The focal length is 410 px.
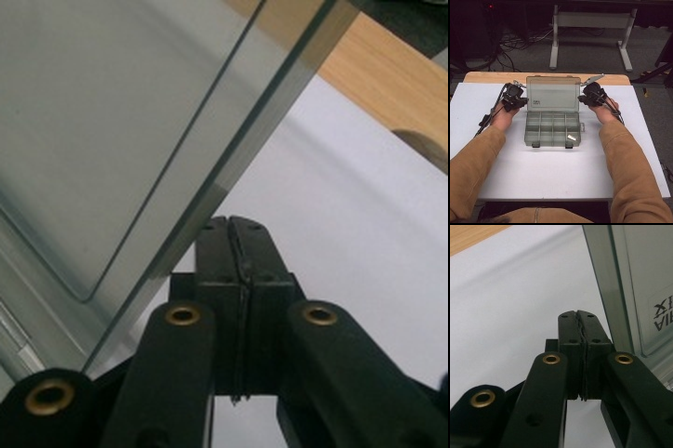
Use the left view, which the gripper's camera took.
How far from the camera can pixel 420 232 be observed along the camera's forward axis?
0.19 meters

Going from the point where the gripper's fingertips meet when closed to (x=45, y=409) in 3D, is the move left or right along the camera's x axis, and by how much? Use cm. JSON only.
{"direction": "left", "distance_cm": 2.4}

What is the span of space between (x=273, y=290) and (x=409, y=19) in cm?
163.2

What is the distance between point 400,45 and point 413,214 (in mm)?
147

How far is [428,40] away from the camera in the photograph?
1.39 metres

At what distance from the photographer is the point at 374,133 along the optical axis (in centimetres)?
21.3

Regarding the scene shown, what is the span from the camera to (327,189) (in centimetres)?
19.2

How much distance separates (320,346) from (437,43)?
5.278 ft

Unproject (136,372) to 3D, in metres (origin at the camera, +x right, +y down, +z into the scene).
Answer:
(-0.013, 0.022, 0.058)

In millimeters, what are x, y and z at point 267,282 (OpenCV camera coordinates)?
(8, 11, 79)

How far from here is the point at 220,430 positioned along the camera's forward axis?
0.458ft

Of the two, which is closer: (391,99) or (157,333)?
(157,333)

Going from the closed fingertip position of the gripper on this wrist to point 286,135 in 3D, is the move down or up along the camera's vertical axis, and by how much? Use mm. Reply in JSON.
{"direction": "up", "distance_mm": 50}

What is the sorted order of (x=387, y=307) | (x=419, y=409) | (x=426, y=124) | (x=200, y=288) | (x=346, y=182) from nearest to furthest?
(x=419, y=409), (x=200, y=288), (x=387, y=307), (x=346, y=182), (x=426, y=124)

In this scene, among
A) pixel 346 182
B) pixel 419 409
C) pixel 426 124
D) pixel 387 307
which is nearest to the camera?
pixel 419 409

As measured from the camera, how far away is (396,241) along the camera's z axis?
18.6 centimetres

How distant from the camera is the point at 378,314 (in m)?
0.17

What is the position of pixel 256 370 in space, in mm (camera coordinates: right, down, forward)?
(6, 29, 80)

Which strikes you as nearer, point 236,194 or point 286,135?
point 236,194

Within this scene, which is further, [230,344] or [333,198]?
[333,198]

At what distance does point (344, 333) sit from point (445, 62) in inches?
59.11

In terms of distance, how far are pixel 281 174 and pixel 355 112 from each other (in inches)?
2.42

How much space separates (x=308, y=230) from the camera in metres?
0.18

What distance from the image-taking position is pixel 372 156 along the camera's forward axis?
0.21 m

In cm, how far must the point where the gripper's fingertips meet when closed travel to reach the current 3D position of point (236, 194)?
7.2

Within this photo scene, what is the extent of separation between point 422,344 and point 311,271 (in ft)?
0.17

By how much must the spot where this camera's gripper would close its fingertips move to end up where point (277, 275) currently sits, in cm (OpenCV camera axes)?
(1.0, 0.4, -3.1)
